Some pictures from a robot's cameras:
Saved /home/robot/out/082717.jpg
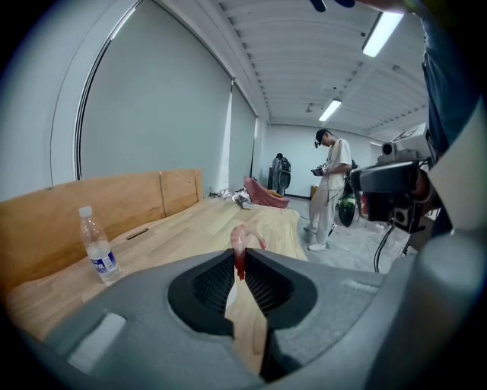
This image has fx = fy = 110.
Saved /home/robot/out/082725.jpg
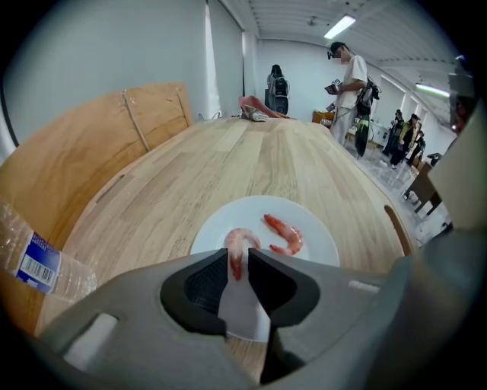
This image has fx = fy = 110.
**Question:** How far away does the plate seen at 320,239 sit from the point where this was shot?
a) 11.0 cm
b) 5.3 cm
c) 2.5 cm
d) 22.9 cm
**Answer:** a

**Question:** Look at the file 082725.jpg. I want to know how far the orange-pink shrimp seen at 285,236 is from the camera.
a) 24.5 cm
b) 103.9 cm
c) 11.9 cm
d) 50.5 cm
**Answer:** c

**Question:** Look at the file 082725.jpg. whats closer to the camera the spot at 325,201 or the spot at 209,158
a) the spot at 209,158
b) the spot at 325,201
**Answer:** b

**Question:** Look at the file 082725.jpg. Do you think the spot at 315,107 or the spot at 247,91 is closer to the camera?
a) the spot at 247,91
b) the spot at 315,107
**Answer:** a

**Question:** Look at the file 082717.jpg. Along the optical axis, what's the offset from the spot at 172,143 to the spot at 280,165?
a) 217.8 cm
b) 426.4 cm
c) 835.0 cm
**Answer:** a

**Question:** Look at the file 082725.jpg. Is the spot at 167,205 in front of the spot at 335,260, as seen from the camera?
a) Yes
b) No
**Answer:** b

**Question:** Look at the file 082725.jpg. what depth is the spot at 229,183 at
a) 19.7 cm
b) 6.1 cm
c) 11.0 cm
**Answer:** a

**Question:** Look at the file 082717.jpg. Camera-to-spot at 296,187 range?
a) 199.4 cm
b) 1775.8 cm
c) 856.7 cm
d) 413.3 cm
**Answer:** d

